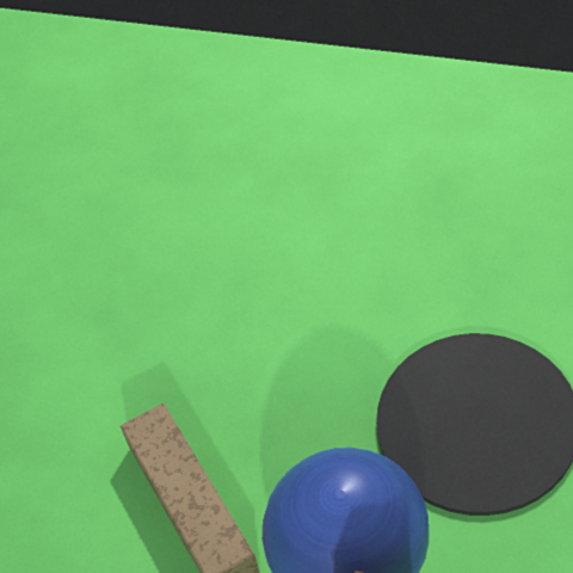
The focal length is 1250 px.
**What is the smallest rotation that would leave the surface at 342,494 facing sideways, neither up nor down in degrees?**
88

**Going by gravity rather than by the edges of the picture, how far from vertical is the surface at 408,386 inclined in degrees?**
90

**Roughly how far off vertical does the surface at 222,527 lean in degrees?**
90

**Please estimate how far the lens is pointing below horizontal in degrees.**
54

